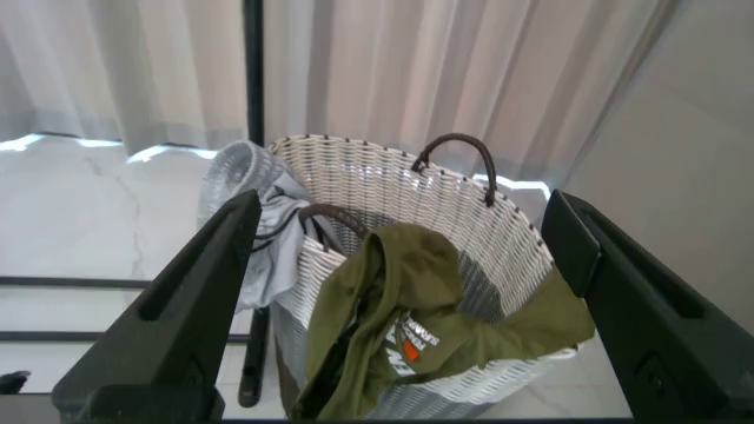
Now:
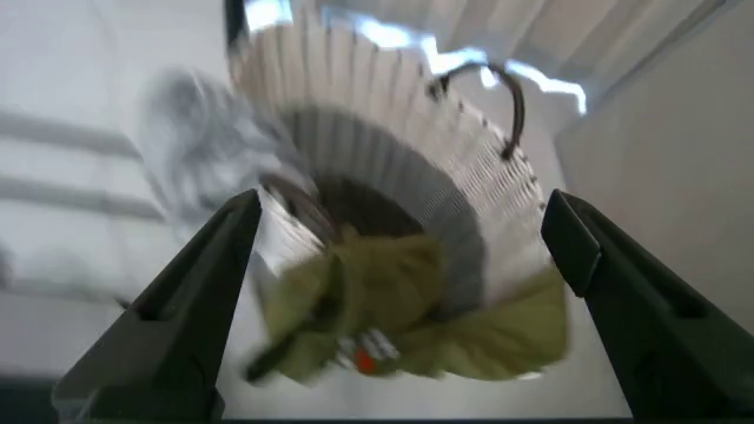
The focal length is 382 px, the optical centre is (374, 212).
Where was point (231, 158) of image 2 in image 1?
[272, 200]
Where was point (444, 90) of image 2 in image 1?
[426, 162]
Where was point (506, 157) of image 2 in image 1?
[489, 202]
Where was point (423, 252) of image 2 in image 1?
[440, 250]
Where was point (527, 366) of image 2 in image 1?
[561, 344]
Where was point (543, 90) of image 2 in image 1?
[511, 188]
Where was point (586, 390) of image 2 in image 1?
out of view
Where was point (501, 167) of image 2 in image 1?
[488, 213]
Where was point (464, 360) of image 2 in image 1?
[503, 340]
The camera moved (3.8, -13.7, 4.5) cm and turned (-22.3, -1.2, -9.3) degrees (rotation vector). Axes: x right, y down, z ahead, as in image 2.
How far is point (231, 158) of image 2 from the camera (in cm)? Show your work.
In image 1: (272, 200)
Lens distortion: small
Corrected for the turn = (272, 200) rotated by (22.3, 1.2, 9.3) degrees = (287, 24)
Parallax in y = 24 - 158 = -134 px
Pixels from centre = 24 - 212 = -188 px
Depth = (focal length * move down - pixels from centre * move ahead) / parallax = (382 * (-13.7) - (-188) * 4.5) / (-134) = (-5233.4 - (-846)) / (-134) = -4387.4 / (-134) = 32.7 cm
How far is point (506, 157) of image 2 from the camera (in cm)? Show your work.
In image 1: (489, 202)
Lens distortion: small
Corrected for the turn = (489, 202) rotated by (22.3, 1.2, 9.3) degrees = (521, 66)
Parallax in y = 66 - 157 = -91 px
Pixels from centre = 66 - 212 = -146 px
Depth = (focal length * move down - pixels from centre * move ahead) / parallax = (382 * (-13.7) - (-146) * 4.5) / (-91) = (-5233.4 - (-657)) / (-91) = -4576.4 / (-91) = 50.3 cm
